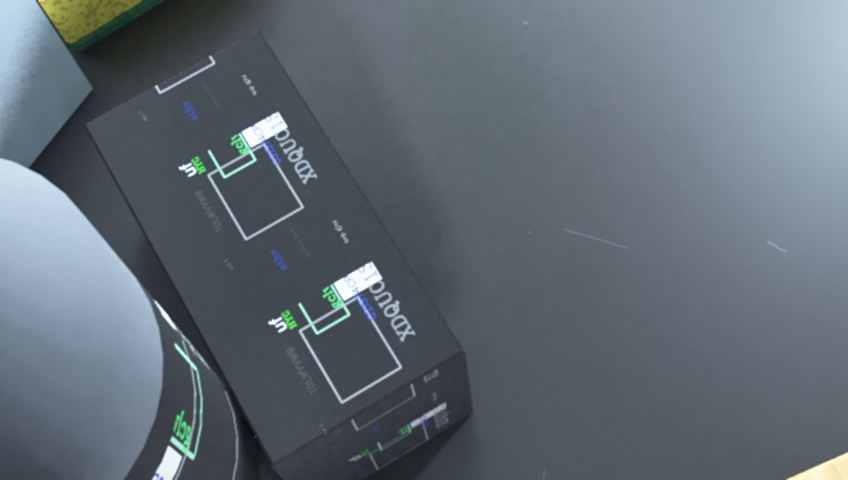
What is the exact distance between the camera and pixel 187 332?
43.5 cm

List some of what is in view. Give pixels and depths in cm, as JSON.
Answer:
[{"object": "box", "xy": [284, 267], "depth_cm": 36.4}]

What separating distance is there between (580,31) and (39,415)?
0.293m

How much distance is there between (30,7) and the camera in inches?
16.33

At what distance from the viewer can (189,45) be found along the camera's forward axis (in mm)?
476

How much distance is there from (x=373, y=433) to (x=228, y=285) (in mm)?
60

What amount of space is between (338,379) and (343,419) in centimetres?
1.1

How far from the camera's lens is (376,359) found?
1.157 ft

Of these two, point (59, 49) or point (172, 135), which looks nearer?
point (172, 135)

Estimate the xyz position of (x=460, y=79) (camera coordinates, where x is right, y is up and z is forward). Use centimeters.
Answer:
(1.3, 5.8, 46.3)

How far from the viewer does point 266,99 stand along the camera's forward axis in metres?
0.385

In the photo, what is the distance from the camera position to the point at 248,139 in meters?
0.380

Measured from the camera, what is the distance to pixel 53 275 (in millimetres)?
227

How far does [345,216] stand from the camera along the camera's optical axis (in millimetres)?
369

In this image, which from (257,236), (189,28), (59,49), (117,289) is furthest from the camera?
(189,28)

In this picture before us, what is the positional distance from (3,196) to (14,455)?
0.046 metres

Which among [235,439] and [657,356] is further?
[657,356]

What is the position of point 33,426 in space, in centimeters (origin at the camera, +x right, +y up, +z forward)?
(-6.9, -3.3, 22.5)
